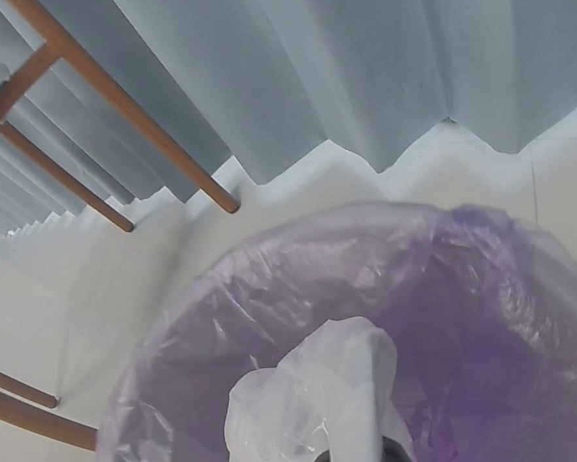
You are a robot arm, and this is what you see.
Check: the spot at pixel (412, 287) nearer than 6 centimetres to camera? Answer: no
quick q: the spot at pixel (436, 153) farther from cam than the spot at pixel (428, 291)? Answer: yes
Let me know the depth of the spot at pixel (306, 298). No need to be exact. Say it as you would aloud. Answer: fifteen centimetres
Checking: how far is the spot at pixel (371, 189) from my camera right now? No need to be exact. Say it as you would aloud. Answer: forty-nine centimetres
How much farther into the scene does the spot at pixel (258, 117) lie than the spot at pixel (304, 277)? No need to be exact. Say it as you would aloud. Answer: thirty-six centimetres
